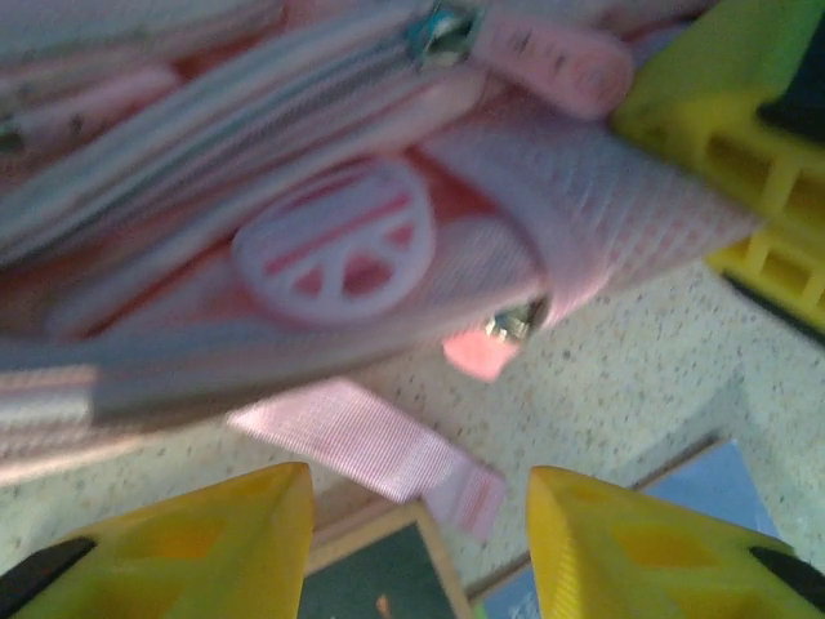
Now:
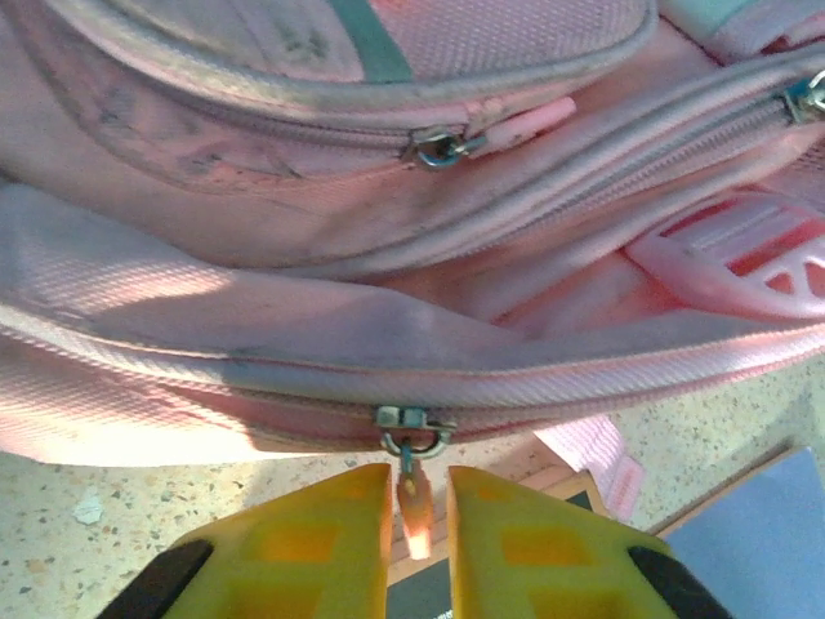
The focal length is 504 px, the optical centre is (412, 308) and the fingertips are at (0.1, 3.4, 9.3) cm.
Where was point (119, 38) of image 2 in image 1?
out of view
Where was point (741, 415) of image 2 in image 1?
[650, 411]
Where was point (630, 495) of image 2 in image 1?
[486, 514]
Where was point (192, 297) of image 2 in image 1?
out of view
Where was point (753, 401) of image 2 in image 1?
[666, 393]
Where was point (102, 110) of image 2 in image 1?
out of view
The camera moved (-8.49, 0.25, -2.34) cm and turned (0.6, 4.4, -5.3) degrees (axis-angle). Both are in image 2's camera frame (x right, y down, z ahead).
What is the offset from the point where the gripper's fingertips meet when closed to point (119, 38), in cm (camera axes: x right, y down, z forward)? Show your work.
Same point in image 1: out of view, so can't triangulate
Depth ≈ 8.1 cm
Right of the camera = (x − centre x) × depth / focal length = (119 − 412) × 8.1 / 504 = -4.7 cm
Down from the camera = (y − centre y) × depth / focal length = (38 − 308) × 8.1 / 504 = -4.3 cm
Offset = (right, down, depth) − fingertips = (-4.7, -4.3, 8.1) − (0.1, 3.4, 9.3) = (-4.8, -7.7, -1.2) cm
Would closing now pinch that exact spot? no
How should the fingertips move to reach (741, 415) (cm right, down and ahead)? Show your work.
Same point in image 1: (650, 411)
Lens distortion: small
With the camera's turn undone = (650, 411) rotated by (-0.6, -4.4, 5.3) degrees = (594, 432)
Parallax in x = 594 − 741 = -147 px
Pixels from centre = 594 − 412 = 182 px
Depth = (focal length × move right − pixels from centre × move ahead) / parallax = (504 × (-8.49) − 182 × (-2.34)) / (-147) = (-4278.96 − (-425.88)) / (-147) = -3853.08 / (-147) = 26.2 cm
Right of the camera ≈ 17.4 cm
Down from the camera ≈ 5.6 cm
Offset = (right, down, depth) − fingertips = (17.4, 5.6, 26.2) − (0.1, 3.4, 9.3) = (17.3, 2.2, 16.9) cm
Would closing now pinch that exact spot? no
